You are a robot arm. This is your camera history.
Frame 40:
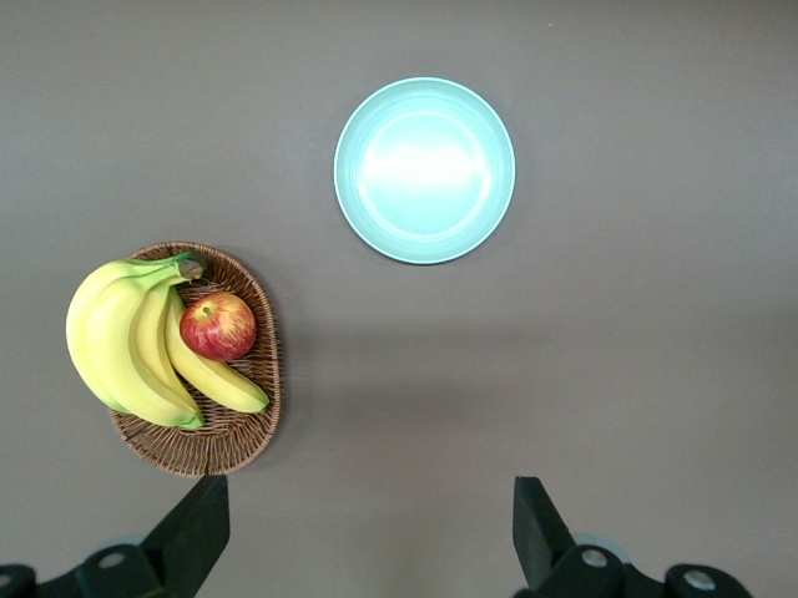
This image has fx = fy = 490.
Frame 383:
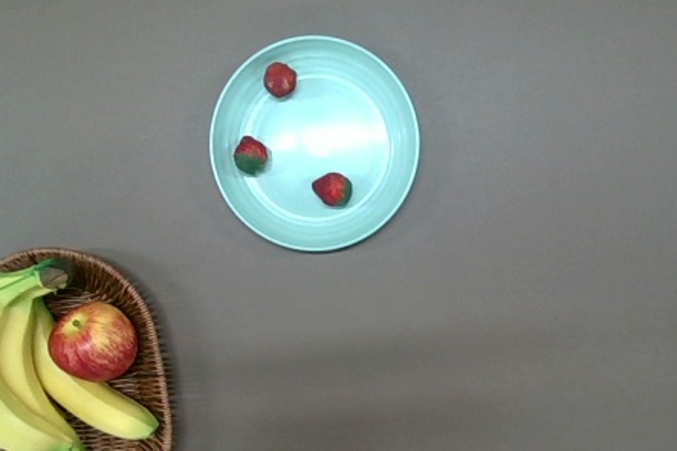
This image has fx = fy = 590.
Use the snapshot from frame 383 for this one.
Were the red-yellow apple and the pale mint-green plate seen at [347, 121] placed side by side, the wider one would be the pale mint-green plate.
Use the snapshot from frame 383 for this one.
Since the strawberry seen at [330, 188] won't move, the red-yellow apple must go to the right in the image to meet it.
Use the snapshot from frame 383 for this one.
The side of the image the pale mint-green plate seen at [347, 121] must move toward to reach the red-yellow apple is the left.
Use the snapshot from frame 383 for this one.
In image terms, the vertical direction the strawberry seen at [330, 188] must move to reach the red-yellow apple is down.
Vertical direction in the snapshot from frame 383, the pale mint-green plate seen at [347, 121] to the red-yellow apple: down.
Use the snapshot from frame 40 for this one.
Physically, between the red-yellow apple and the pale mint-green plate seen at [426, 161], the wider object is the pale mint-green plate.
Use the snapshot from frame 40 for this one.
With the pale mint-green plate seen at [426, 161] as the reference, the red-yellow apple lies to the left in the picture.
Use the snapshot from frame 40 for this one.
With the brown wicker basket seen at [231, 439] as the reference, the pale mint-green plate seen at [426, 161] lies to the right in the picture.
